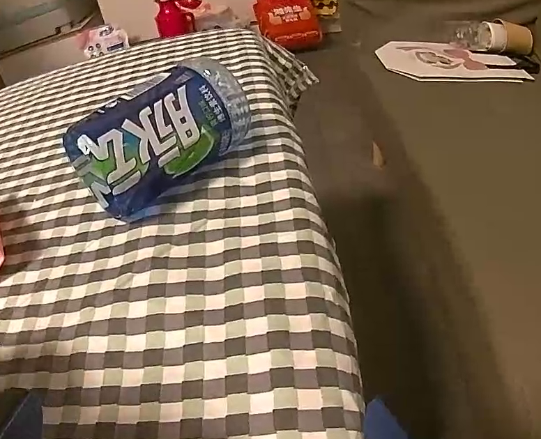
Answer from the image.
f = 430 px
Please compute the straight-line distance between pixel (444, 260) and pixel (269, 23). (in inches) Just the number.
Answer:
55.1
Give me the range from the camera to pixel (449, 65). (in inches) Just the number.
Answer:
33.3
What's the camera depth reading for pixel (531, 219) in inches? Just the number.
Answer:
20.4
depth of pixel (269, 23)
(in inches) Just the number.
Answer:
64.5
Compute the depth of pixel (116, 302) in camera coordinates. (in inches) Just the number.
Answer:
8.5
Depth reading at pixel (133, 21) in inches? Just the number.
Answer:
68.7
